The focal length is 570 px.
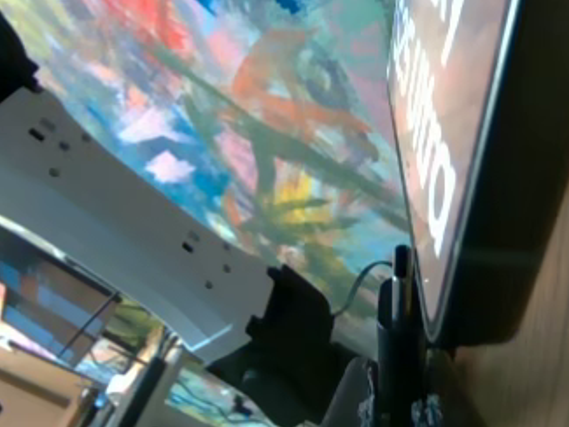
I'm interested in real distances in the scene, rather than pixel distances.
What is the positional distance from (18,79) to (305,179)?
926mm

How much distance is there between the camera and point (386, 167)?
1.104 metres

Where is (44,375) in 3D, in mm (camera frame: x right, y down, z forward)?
(-1429, 981, 3781)

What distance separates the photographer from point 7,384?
3897 mm

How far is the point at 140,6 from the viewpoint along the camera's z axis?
40.64 inches

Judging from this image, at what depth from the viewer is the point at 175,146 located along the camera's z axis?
1332mm

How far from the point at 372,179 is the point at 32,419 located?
3.458 meters

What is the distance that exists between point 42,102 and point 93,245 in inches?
3.36

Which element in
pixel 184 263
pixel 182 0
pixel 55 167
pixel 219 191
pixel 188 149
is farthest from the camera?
pixel 219 191

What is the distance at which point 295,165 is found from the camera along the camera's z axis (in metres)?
1.219

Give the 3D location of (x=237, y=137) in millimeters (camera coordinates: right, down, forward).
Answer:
(-94, -160, 1220)

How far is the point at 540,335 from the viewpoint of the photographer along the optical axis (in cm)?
36.8

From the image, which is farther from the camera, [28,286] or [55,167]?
[28,286]

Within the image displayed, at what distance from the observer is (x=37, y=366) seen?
3.719m

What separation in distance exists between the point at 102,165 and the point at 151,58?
2.735 ft

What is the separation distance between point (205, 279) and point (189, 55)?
790 mm

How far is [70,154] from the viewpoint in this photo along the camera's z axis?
345 millimetres

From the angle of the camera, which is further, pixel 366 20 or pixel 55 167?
pixel 366 20

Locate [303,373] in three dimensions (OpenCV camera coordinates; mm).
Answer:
(15, 111, 403)

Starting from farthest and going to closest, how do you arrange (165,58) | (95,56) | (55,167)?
(95,56) → (165,58) → (55,167)

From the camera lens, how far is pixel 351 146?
3.594ft

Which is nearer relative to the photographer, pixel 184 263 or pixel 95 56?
pixel 184 263

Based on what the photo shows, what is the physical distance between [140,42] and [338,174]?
0.451 metres
